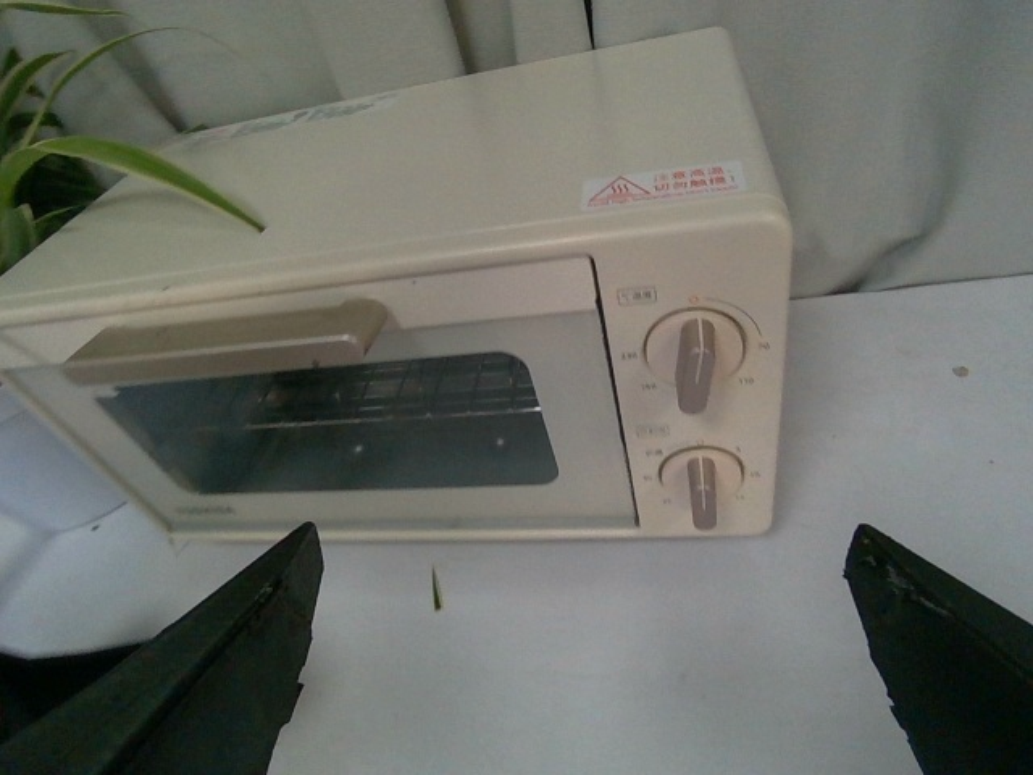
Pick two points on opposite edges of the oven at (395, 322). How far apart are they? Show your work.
Actual size: about 25.1 cm
Edge pixels: (393, 93), (398, 536)
Apparent size = sqrt((398 - 393)^2 + (536 - 93)^2) = 443 px
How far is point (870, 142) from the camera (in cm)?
36.7
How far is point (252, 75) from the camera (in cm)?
38.8
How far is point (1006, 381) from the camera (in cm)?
38.0
